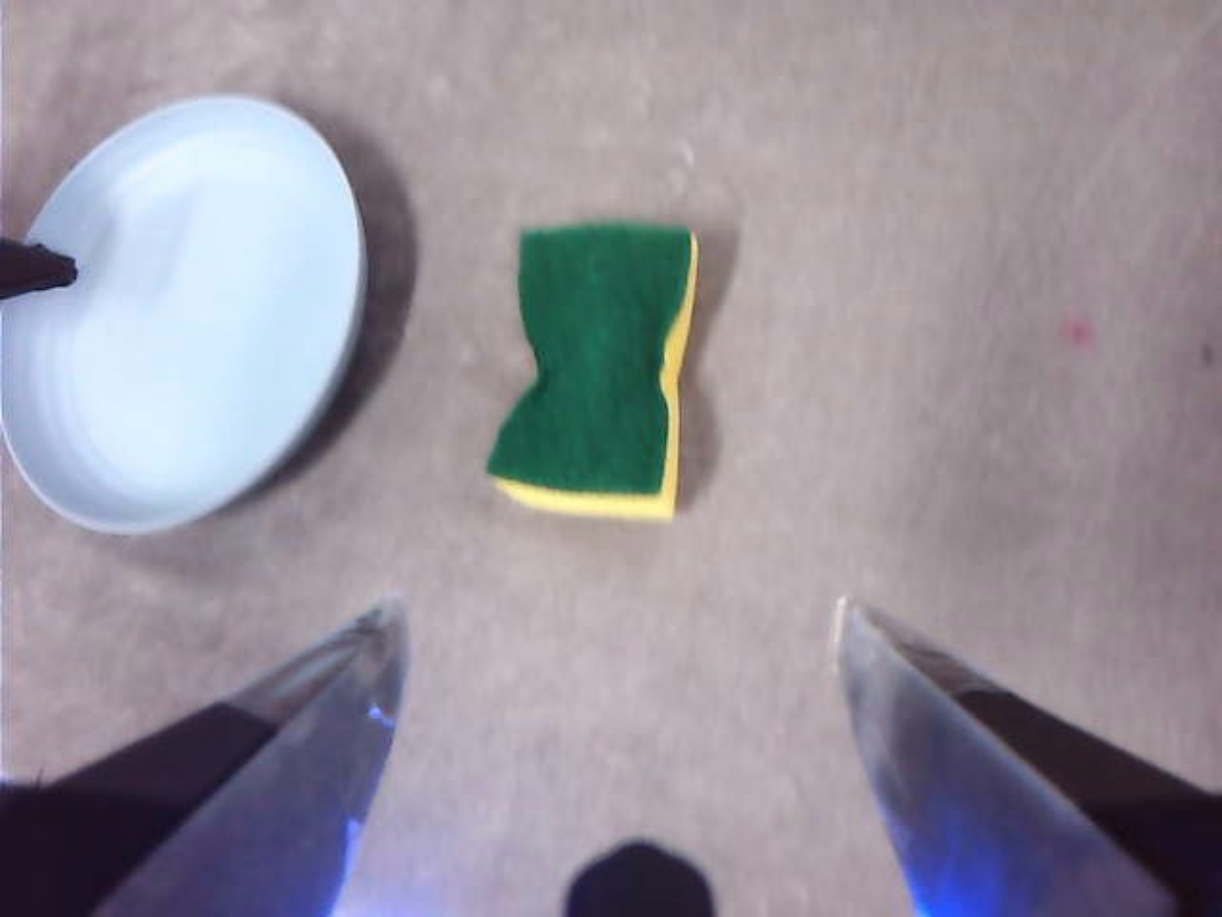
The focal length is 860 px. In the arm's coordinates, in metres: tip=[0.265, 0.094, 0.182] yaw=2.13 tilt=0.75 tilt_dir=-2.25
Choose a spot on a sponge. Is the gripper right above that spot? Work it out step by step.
Sponge: pixel (592, 367)
Spot straight below the gripper: (771, 693)
Gap right in the picture ≈ -0.053 m
Gap up in the picture ≈ 0.109 m
Picture right, in the arm's axes = (cos(yaw), sin(yaw)) = (cos(2.13), sin(2.13)) = (-0.531, 0.848)
Picture up, in the arm's axes = (-sin(yaw), cos(yaw)) = (-0.848, -0.531)
Move = gap right × picture right + gap up × picture up = -0.053 × (-0.531, 0.848) + 0.109 × (-0.848, -0.531) = (-0.064, -0.103) m
Goal = tip + move = (0.265, 0.094) + (-0.064, -0.103) = (0.201, -0.009) m
Distance to move = √((-0.064)² + (-0.103)²) = 0.121 m
Lined up (within 0.02 m)? 0.121 ≥ 0.02, so no
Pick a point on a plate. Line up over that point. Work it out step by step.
Plate: pixel (182, 306)
Spot straight below the gripper: (771, 693)
Gap right in the picture ≈ -0.267 m
Gap up in the picture ≈ 0.177 m
Picture right, in the arm's axes = (cos(yaw), sin(yaw)) = (cos(2.13), sin(2.13)) = (-0.531, 0.848)
Picture up, in the arm's axes = (-sin(yaw), cos(yaw)) = (-0.848, -0.531)
Move = gap right × picture right + gap up × picture up = -0.267 × (-0.531, 0.848) + 0.177 × (-0.848, -0.531) = (-0.008, -0.320) m
Goal = tip + move = (0.265, 0.094) + (-0.008, -0.320) = (0.257, -0.226) m
Distance to move = √((-0.008)² + (-0.320)²) = 0.320 m
Lined up before the move (within 0.02 m)? 0.320 ≥ 0.02, so no
